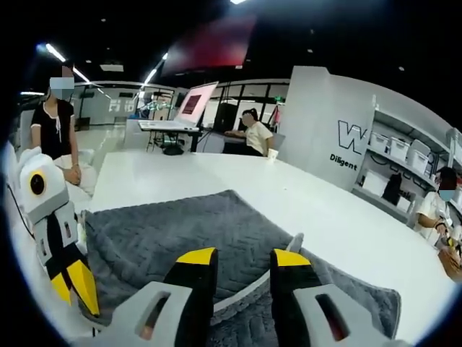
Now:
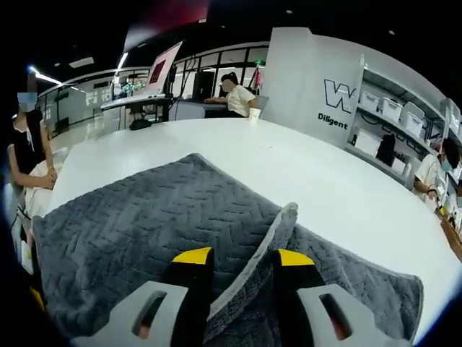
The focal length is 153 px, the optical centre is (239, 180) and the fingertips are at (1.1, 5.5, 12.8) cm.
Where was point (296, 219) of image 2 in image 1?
[301, 244]
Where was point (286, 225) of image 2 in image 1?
[295, 247]
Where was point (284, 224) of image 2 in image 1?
[293, 247]
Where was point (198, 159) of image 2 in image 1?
[233, 194]
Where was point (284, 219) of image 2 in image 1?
[293, 241]
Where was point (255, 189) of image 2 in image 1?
[273, 221]
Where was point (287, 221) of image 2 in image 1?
[295, 245]
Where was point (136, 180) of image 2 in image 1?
[186, 203]
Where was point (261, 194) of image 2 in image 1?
[278, 225]
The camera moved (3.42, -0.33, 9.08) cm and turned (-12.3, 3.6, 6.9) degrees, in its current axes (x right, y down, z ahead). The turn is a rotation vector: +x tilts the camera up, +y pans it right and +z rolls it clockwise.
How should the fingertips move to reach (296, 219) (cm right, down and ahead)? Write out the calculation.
Match in image 1: (301, 244)
Lens distortion: too large to triangulate
Estimated depth: about 16.7 cm
Right of the camera: about 6.7 cm
Down from the camera: about 4.6 cm
Offset = (right, down, depth) - fingertips = (6.7, 4.6, 16.7) - (1.1, 5.5, 12.8) = (5.6, -0.9, 3.9) cm
Between the fingers? no
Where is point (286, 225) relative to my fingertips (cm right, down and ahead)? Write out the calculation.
Match in image 1: (295, 247)
Lens distortion: too large to triangulate
Estimated depth: about 15.1 cm
Right of the camera: about 5.0 cm
Down from the camera: about 4.7 cm
Offset = (right, down, depth) - fingertips = (5.0, 4.7, 15.1) - (1.1, 5.5, 12.8) = (3.9, -0.8, 2.3) cm
Between the fingers? no
